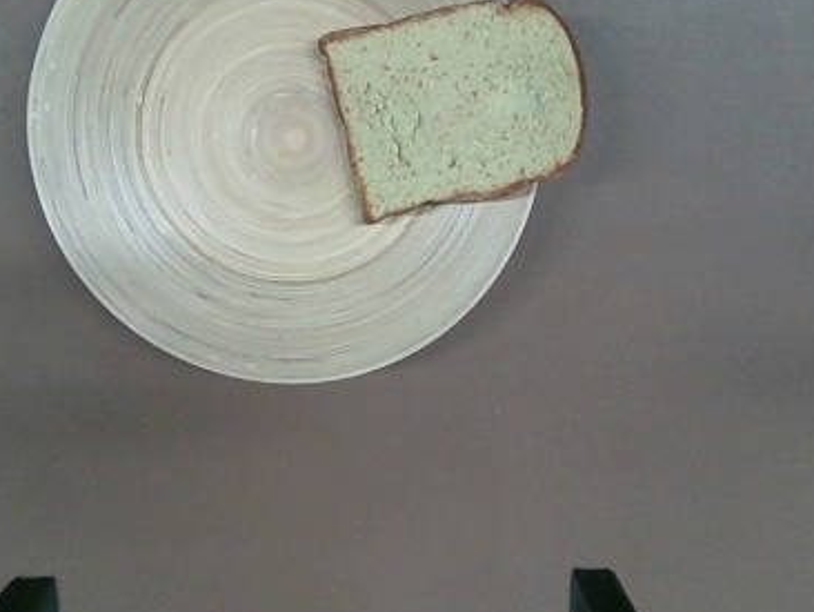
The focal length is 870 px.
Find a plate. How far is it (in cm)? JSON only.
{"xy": [192, 174], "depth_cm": 54.1}
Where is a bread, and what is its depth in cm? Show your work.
Pixel: (459, 99)
Edges: (346, 130), (583, 78)
Apparent size = √((583 − 346)² + (130 − 78)²) = 243 px
Real size ≈ 14.0 cm
Distance from the camera = focal length × real size / apparent size = 870 × 14.0 / 243 = 50.1 cm
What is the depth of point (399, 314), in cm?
54.2
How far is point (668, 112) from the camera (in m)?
0.54
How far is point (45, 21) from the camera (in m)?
0.54
